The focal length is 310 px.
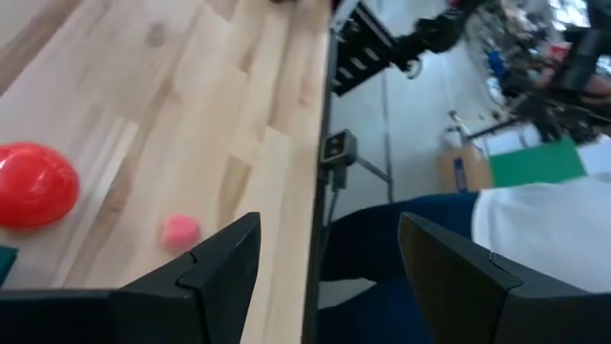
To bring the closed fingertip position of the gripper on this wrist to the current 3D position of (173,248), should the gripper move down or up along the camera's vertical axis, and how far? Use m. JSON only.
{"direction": "down", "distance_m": 0.050}

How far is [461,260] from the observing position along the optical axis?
7.2cm

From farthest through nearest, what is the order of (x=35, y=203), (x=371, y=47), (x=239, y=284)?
(x=371, y=47)
(x=35, y=203)
(x=239, y=284)

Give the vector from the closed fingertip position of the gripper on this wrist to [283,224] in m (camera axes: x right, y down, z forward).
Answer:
(-0.042, 0.047, 0.303)

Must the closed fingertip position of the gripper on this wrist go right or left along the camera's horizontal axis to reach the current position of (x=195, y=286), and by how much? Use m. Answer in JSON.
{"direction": "left", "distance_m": 0.031}

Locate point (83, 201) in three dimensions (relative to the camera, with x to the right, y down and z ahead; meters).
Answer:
(-0.187, 0.022, 0.256)

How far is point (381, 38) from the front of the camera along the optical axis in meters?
0.744

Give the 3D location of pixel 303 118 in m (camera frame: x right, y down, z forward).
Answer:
(-0.007, -0.094, 0.522)

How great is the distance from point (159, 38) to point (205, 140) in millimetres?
132

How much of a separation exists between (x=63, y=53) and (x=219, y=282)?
322 millimetres

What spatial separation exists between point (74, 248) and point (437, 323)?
0.271 metres

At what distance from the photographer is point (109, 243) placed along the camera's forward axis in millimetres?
260

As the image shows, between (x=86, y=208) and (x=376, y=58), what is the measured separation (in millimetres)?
714

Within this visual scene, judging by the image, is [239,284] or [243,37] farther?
[243,37]

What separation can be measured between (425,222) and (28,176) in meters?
0.243

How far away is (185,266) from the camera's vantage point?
66 millimetres

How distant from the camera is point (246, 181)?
15.38 inches

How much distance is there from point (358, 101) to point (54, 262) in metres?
2.275

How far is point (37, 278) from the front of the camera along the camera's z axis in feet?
0.724

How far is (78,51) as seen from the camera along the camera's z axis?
28.9 centimetres

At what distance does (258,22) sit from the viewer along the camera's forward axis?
20.03 inches

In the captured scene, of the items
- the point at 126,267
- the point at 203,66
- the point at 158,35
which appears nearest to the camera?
the point at 126,267

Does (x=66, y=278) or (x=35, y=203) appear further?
(x=66, y=278)

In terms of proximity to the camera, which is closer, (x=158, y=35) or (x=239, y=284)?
(x=239, y=284)

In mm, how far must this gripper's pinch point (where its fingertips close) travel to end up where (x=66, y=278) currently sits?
237

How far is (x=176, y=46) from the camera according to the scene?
1.226ft

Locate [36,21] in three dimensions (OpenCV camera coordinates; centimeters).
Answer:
(-24.0, -13.6, 27.2)
